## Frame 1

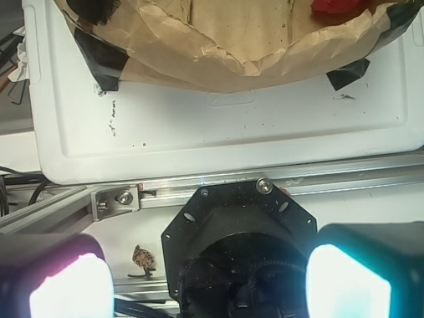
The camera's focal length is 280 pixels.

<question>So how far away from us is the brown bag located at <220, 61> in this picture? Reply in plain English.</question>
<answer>Roughly 15.7 cm.</answer>
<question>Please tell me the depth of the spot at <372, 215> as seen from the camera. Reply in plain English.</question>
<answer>About 29.7 cm from the camera.</answer>
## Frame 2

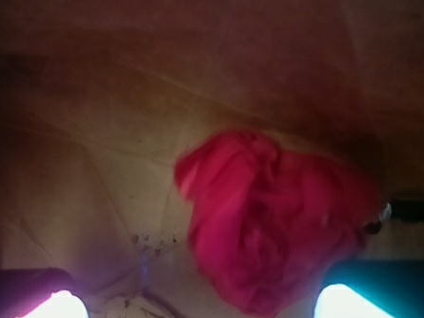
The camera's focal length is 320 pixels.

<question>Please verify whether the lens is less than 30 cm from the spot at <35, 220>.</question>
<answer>Yes.</answer>
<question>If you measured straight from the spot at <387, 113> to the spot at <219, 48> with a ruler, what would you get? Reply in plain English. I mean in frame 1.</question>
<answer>Close to 23.5 cm.</answer>
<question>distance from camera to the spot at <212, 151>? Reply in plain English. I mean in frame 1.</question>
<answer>29.3 cm, roughly.</answer>
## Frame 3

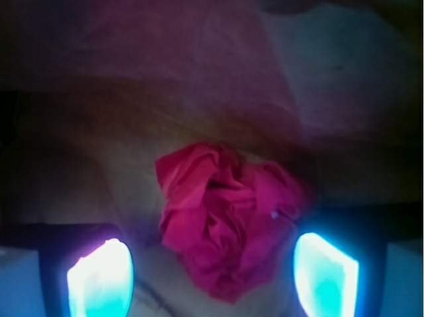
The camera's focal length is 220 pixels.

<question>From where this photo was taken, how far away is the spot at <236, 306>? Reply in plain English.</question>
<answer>Close to 9.0 cm.</answer>
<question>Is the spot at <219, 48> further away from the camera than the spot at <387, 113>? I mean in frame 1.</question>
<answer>No.</answer>
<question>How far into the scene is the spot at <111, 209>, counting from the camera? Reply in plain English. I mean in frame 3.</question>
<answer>Maybe 10.8 cm.</answer>
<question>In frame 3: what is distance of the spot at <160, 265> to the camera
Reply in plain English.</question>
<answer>9.7 cm.</answer>
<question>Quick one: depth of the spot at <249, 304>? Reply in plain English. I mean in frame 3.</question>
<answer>About 8.9 cm.</answer>
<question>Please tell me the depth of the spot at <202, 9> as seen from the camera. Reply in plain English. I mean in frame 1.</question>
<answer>About 29.1 cm from the camera.</answer>
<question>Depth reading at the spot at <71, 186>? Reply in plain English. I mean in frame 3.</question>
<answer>Maybe 10.8 cm.</answer>
